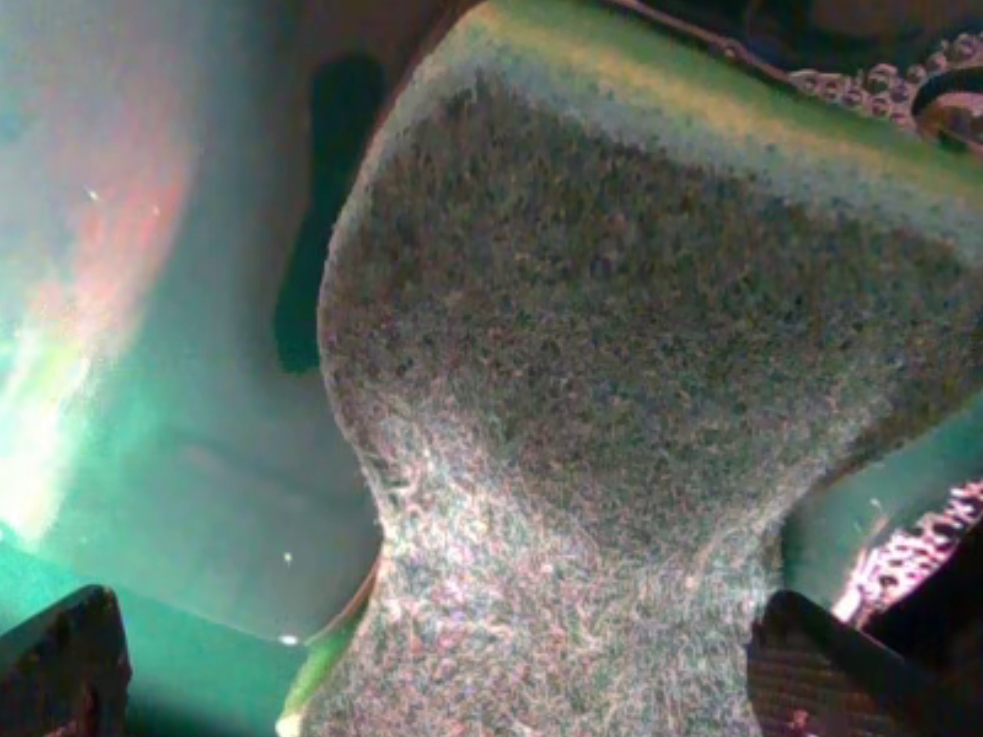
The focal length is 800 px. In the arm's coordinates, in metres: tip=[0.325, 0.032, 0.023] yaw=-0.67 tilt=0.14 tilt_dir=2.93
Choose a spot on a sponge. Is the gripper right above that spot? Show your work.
Sponge: at (681, 286)
Spot straight below the gripper: (433, 610)
Error right in the picture: about 0.021 m
Error up in the picture: about 0.050 m
Picture right, in the arm's axes = (cos(yaw), sin(yaw)) = (cos(-0.67), sin(-0.67)) = (0.784, -0.621)
Picture up, in the arm's axes = (-sin(yaw), cos(yaw)) = (0.621, 0.784)
Move = error right * picture right + error up * picture up = 0.021 * (0.784, -0.621) + 0.050 * (0.621, 0.784) = (0.048, 0.026) m
New position = tip + move = (0.325, 0.032) + (0.048, 0.026) = (0.373, 0.058) m
Distance to move = sqrt(0.048^2 + 0.026^2) = 0.055 m
Lined up (within 0.02 m)? 0.055 >= 0.02, so no
